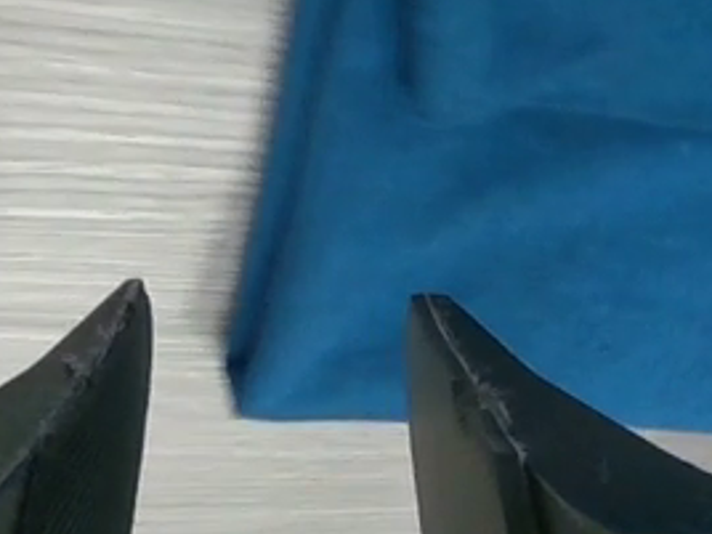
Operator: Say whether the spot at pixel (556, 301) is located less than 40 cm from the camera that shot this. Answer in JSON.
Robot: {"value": true}
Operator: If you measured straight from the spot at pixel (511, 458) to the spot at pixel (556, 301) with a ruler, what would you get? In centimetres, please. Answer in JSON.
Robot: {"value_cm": 18.2}
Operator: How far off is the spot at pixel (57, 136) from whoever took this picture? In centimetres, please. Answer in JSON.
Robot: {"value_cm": 22.5}
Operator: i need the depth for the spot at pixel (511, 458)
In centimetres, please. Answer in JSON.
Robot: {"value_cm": 8.7}
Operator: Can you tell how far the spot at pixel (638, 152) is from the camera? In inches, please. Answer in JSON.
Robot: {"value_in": 9.7}
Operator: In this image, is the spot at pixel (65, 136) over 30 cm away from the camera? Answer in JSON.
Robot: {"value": false}
